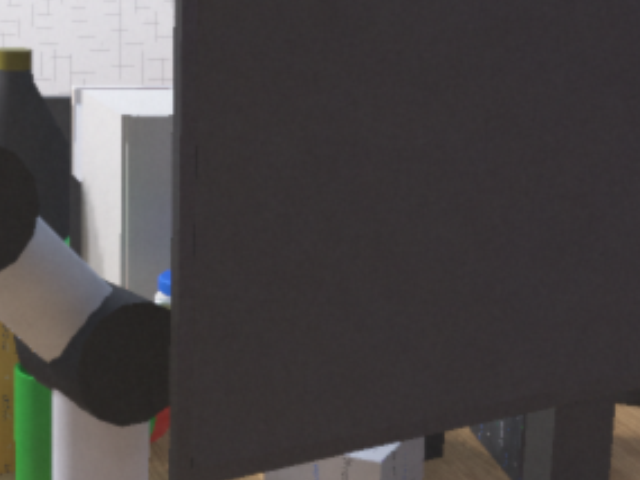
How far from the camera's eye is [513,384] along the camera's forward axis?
2.835 feet

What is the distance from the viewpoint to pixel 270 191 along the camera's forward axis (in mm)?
733

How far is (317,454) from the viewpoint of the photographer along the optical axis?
31.03 inches

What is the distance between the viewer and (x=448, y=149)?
0.796 metres

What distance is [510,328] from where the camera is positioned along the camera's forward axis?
85.3 cm

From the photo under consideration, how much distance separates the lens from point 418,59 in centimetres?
77.1

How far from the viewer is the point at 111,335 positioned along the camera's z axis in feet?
2.734

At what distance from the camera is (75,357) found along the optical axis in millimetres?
828
